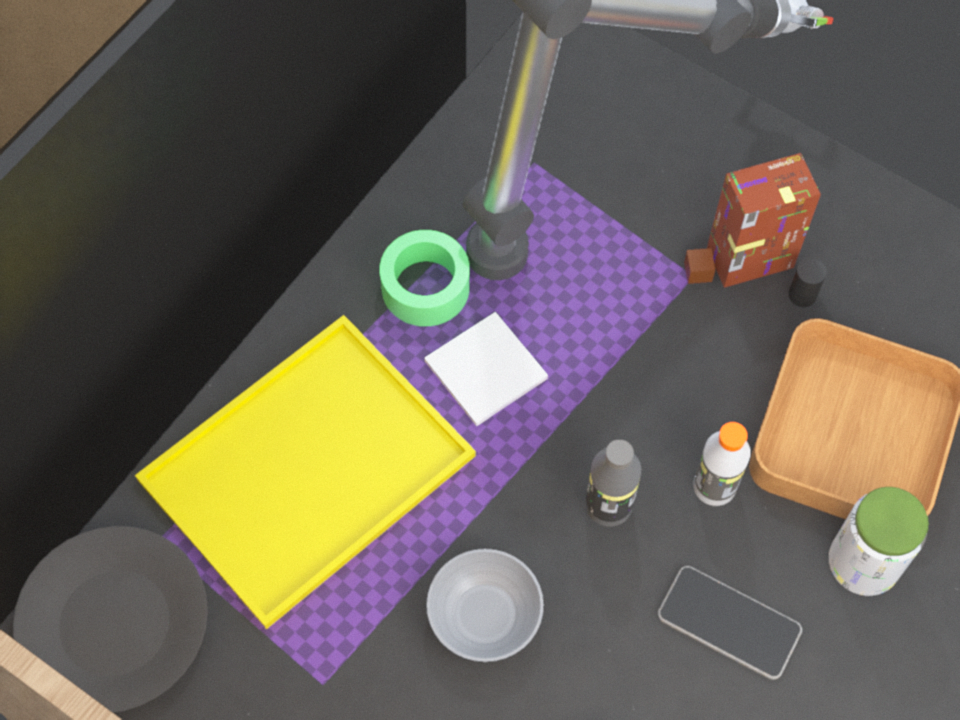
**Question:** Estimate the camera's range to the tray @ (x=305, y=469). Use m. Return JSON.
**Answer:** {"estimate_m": 1.92}

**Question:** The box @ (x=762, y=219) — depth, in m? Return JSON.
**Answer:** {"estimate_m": 1.90}

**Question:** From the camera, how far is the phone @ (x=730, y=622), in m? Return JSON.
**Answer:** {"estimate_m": 1.84}

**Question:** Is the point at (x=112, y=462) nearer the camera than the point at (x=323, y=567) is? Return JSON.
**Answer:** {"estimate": false}

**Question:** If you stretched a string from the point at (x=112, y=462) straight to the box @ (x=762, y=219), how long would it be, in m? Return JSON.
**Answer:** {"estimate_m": 0.95}

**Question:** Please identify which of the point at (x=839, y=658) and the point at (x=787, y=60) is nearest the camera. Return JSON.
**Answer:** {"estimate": "point at (x=839, y=658)"}

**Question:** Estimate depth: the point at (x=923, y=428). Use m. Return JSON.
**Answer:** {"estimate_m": 1.95}

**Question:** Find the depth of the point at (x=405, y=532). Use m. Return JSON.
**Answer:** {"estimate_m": 1.89}

